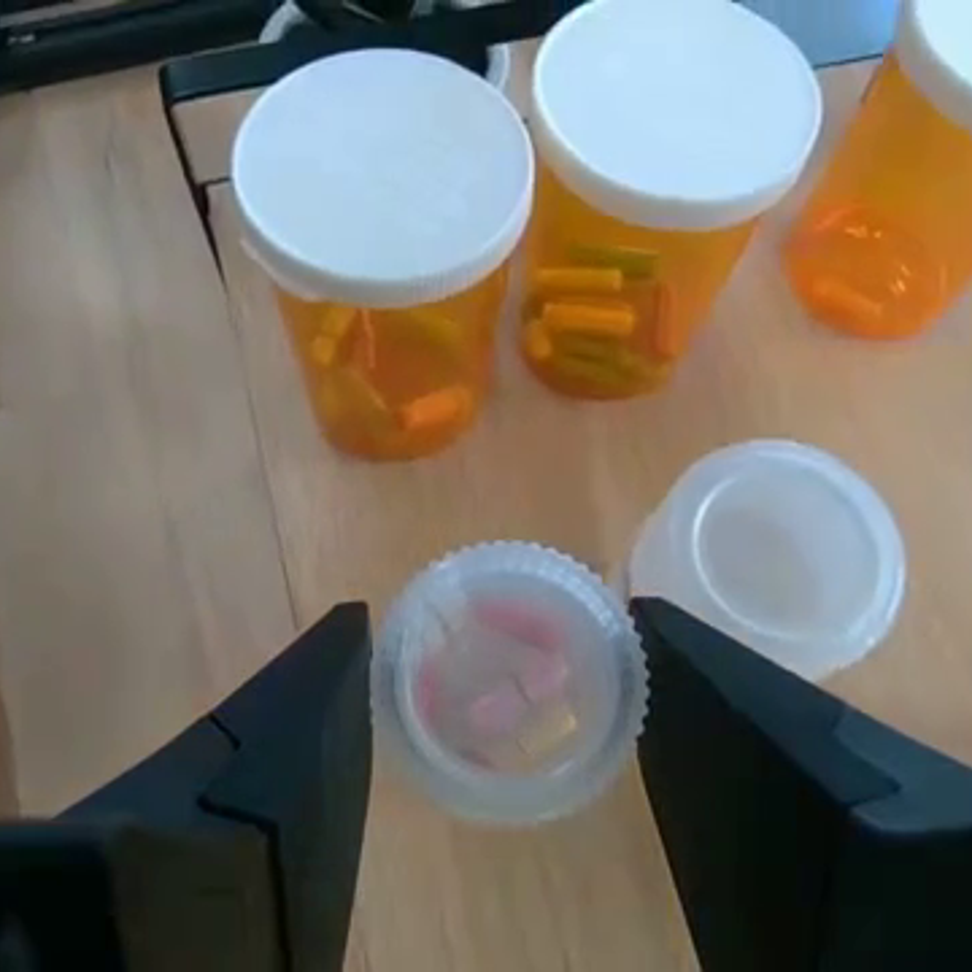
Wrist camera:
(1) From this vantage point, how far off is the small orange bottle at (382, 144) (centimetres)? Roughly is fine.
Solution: approximately 13 cm
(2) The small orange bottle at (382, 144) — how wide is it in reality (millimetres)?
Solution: approximately 37 mm
